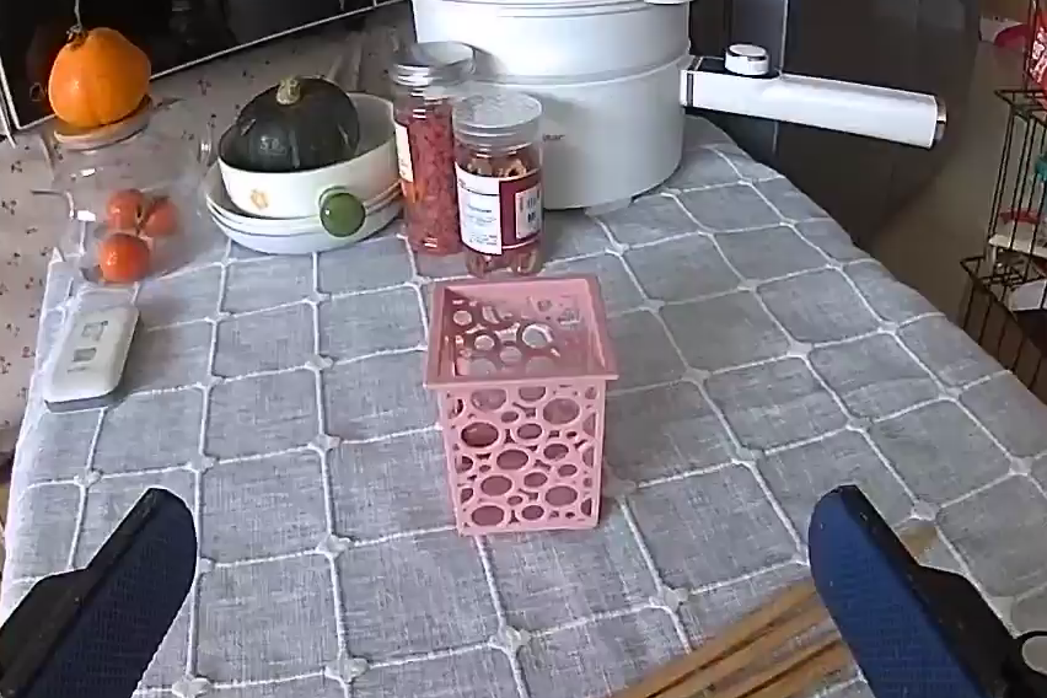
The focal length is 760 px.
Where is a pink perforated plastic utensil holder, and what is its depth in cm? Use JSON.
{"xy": [537, 452], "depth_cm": 31.2}
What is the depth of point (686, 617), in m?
0.29
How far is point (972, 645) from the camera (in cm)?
6.6
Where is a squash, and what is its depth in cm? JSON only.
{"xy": [298, 125], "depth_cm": 52.7}
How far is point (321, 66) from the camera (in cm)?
72.9
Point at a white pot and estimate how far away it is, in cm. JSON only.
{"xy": [584, 26], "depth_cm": 47.7}
